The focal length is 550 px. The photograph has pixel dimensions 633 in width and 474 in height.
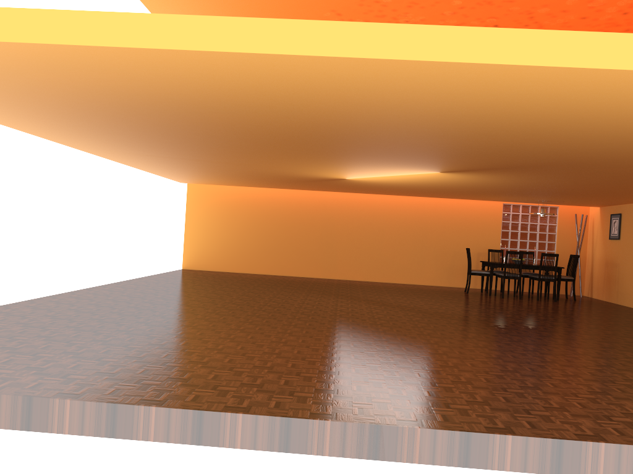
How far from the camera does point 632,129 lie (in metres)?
3.69

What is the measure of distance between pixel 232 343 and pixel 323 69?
2.29 meters

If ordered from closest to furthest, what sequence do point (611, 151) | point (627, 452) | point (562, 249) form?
point (627, 452), point (611, 151), point (562, 249)

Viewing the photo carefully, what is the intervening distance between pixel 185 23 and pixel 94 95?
1.37 meters

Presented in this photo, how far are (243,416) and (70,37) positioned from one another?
2.01m

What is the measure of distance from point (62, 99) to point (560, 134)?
11.8 feet

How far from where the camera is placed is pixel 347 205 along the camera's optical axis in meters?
11.0

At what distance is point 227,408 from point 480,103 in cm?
224

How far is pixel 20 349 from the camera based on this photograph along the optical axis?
141 inches

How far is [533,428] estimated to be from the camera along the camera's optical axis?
2.66 meters

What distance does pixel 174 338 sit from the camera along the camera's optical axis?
4.24m

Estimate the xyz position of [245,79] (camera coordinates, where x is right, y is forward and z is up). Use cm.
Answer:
(-40, 307, 88)

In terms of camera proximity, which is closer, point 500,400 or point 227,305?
point 500,400

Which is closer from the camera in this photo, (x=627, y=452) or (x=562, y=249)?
(x=627, y=452)

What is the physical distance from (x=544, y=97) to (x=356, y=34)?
3.90ft

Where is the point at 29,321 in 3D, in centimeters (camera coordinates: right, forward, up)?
(-239, 458, -70)

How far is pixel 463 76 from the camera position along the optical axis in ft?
9.03

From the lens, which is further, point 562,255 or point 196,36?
point 562,255

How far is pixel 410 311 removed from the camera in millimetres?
6746

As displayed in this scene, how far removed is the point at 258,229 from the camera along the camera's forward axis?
11053 mm

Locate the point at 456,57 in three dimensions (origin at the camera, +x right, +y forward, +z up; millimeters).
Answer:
(650, 2546, 837)

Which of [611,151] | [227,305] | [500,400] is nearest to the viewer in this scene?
[500,400]

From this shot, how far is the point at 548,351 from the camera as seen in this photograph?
4.67 meters
